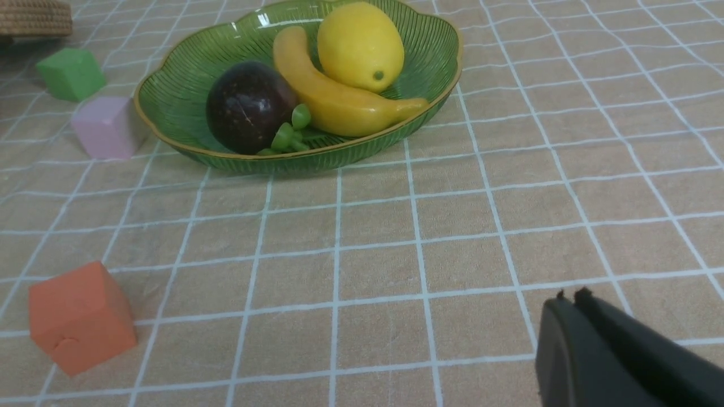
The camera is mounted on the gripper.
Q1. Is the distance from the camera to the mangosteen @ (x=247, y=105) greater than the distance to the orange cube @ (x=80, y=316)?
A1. Yep

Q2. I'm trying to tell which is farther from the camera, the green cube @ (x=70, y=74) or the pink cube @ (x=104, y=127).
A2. The green cube

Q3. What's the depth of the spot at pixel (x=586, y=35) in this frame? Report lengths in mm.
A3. Roughly 455 millimetres

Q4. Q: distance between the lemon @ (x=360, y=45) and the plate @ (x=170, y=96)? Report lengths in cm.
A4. Roughly 16.5 centimetres

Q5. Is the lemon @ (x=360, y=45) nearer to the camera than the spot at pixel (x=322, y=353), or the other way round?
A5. The spot at pixel (x=322, y=353)

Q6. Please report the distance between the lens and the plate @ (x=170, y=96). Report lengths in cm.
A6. Roughly 41.8 centimetres

